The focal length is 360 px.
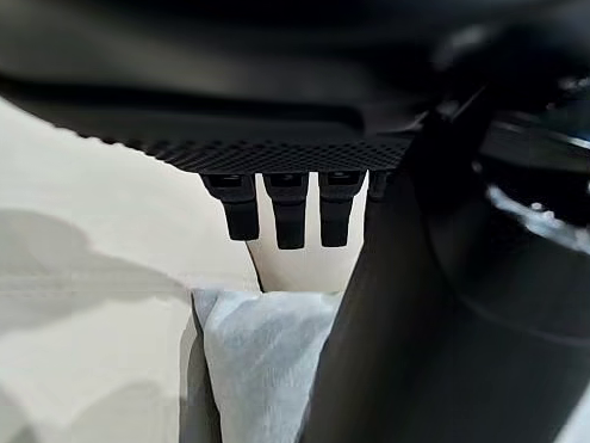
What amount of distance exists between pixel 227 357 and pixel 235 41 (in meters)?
0.23

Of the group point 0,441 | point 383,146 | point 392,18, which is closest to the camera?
point 392,18

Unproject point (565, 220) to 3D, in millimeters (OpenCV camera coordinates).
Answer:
(45, 0, 57)

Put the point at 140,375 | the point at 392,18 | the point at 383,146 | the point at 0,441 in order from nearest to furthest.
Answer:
the point at 392,18 < the point at 383,146 < the point at 0,441 < the point at 140,375

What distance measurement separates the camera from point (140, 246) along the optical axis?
0.27 metres

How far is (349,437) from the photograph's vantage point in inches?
3.40

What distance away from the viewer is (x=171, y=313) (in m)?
0.27

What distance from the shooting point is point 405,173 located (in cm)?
7.0

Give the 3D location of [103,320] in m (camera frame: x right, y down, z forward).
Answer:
(-0.115, 0.059, 0.229)

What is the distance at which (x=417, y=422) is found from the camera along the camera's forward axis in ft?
0.24

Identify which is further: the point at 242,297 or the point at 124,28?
the point at 242,297

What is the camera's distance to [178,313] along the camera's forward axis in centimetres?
27.6

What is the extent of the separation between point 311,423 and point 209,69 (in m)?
0.10

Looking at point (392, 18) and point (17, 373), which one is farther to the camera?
point (17, 373)

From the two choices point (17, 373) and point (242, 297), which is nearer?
point (17, 373)

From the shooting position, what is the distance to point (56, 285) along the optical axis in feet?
0.71

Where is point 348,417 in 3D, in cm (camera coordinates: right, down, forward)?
(1.3, 4.6, 8.6)

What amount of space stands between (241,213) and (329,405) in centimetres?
8.5

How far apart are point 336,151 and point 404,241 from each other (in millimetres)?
28

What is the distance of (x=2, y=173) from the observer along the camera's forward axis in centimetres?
21.7

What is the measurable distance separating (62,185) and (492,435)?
0.27m

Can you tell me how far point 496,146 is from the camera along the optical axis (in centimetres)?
5.7
